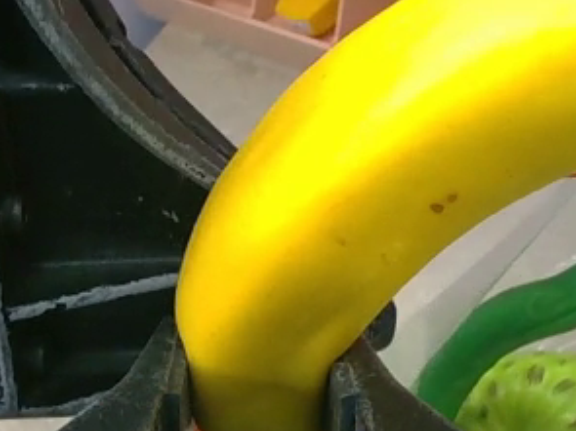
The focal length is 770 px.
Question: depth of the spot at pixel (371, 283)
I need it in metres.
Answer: I'd estimate 0.108 metres.

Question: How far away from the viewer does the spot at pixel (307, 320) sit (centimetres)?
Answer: Its depth is about 11.1 centimetres.

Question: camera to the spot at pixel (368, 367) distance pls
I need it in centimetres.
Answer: Looks like 11.4 centimetres.

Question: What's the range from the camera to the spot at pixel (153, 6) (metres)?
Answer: It's 0.645 metres away.

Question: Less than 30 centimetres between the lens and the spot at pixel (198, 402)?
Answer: yep

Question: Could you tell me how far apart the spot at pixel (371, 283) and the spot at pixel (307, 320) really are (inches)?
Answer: Somewhere around 0.4 inches.

